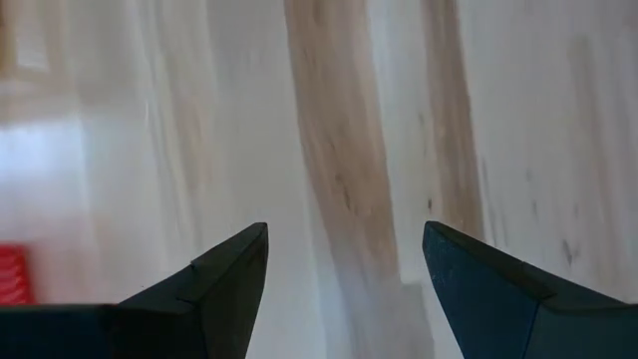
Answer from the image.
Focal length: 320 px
Comparing the spot at (x=426, y=249) with the spot at (x=377, y=247), the nearer to the camera is the spot at (x=426, y=249).
Comparing the spot at (x=49, y=279) with the spot at (x=309, y=47), the nearer to the camera is the spot at (x=309, y=47).
The estimated depth of the spot at (x=148, y=177) from the camera is 19 centimeters.
